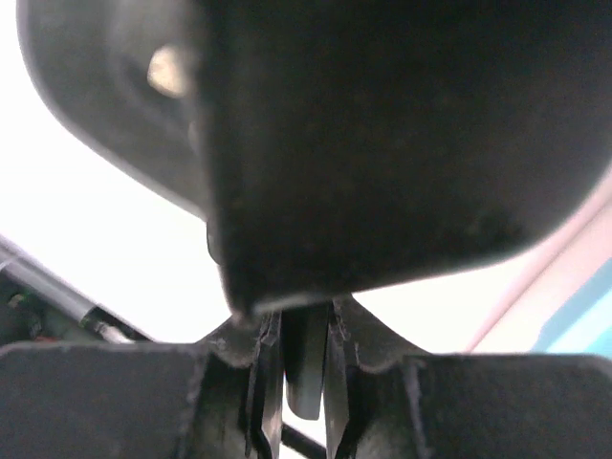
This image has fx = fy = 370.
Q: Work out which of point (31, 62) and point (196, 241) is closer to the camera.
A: point (31, 62)
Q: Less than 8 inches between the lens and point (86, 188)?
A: no
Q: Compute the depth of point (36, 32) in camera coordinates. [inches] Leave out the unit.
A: 8.4
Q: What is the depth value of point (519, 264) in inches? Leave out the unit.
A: 10.3
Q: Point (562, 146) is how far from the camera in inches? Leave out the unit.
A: 2.0
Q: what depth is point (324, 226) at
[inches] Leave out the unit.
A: 2.1
